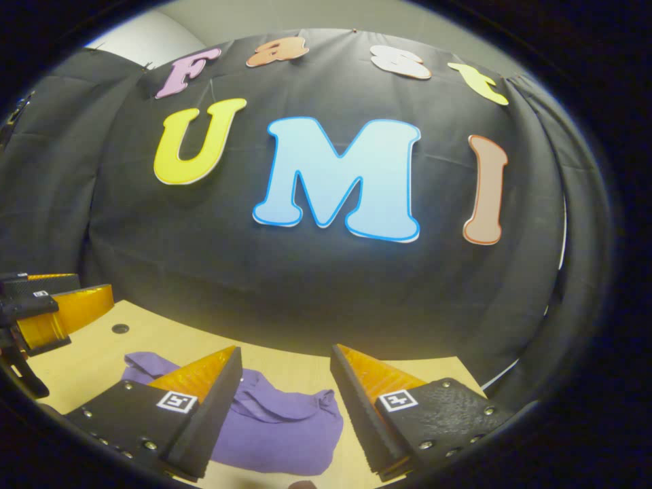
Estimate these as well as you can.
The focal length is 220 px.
- the point at x=128, y=268 z-depth: 492 millimeters
- the point at x=396, y=200 vs the point at x=401, y=385 nearer camera: the point at x=401, y=385
- sensor-to-point at x=280, y=200 distance: 453 millimeters
- camera depth of the point at x=316, y=233: 453 millimeters
